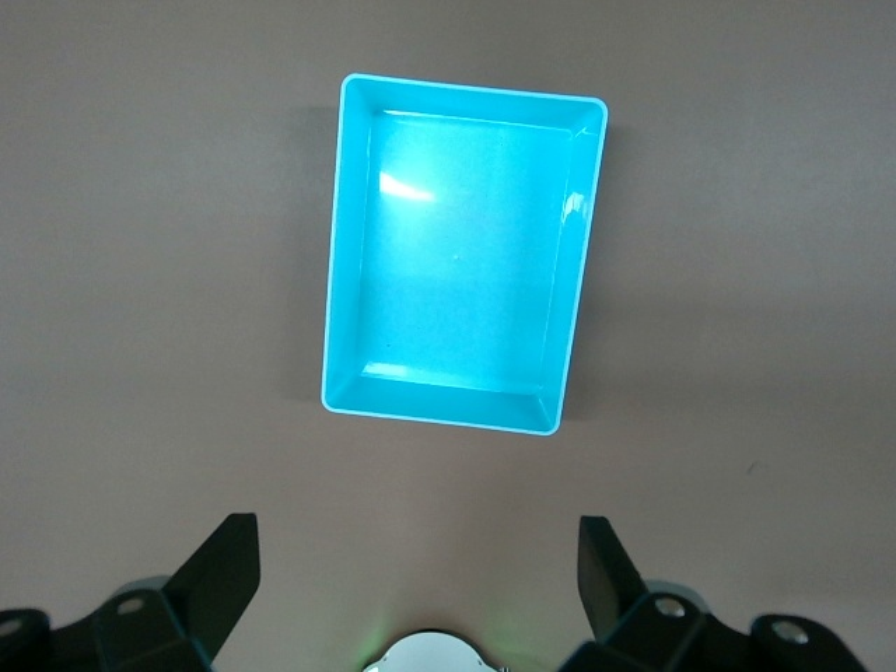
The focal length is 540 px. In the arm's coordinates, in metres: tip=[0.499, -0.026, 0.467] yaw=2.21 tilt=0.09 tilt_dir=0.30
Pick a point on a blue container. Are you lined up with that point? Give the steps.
Blue container: at (333, 280)
Spot straight below the gripper: (455, 326)
Offset right in the image ≈ -0.115 m
Offset up in the image ≈ 0.060 m
Image right, in the arm's axes = (cos(yaw), sin(yaw)) = (cos(2.21), sin(2.21)) = (-0.597, 0.803)
Image up, in the arm's axes = (-sin(yaw), cos(yaw)) = (-0.803, -0.597)
Move = offset right × image right + offset up × image up = -0.115 × (-0.597, 0.803) + 0.060 × (-0.803, -0.597) = (0.020, -0.128) m
Target = tip + move = (0.499, -0.026) + (0.020, -0.128) = (0.519, -0.154) m
Length of the move = √(0.020² + (-0.128)²) = 0.130 m
Lined up (within 0.02 m)? 0.130 ≥ 0.02, so no
